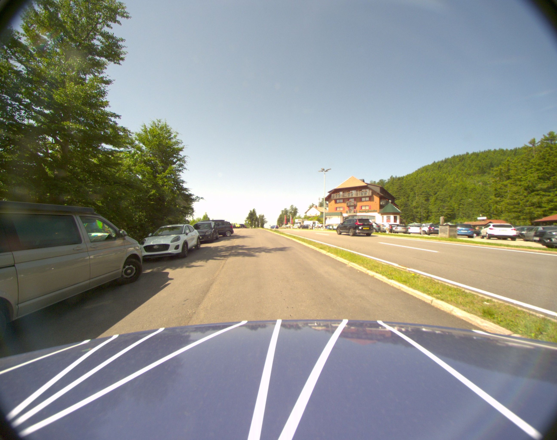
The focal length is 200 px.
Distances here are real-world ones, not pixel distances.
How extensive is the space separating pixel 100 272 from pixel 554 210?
221ft

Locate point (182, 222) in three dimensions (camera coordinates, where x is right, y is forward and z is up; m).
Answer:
(-18.87, 38.02, 0.05)

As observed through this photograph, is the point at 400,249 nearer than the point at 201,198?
Yes

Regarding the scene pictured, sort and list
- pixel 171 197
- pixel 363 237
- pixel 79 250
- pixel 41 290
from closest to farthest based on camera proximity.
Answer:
1. pixel 41 290
2. pixel 79 250
3. pixel 171 197
4. pixel 363 237

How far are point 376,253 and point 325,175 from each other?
89.6 feet

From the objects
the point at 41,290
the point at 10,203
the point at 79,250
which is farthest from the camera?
the point at 10,203

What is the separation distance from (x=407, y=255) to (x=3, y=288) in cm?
1079

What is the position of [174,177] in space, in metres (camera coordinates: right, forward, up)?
(-8.06, 14.96, 3.40)

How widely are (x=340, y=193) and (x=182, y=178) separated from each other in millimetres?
62604

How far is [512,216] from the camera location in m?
40.9

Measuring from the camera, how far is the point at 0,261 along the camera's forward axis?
269cm

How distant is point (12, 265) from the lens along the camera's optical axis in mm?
2786

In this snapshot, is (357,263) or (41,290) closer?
(41,290)

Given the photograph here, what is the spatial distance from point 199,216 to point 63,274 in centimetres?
5838

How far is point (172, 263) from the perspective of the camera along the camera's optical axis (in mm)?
8275

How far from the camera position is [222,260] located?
835cm

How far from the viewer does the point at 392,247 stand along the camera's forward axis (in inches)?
429

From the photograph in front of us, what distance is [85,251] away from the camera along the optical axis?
4003 millimetres

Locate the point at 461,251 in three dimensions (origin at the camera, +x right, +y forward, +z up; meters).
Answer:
(8.48, 9.13, -1.37)

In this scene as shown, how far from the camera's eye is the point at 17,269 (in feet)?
9.35

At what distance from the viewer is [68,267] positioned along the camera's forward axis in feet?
11.7

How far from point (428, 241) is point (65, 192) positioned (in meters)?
18.2
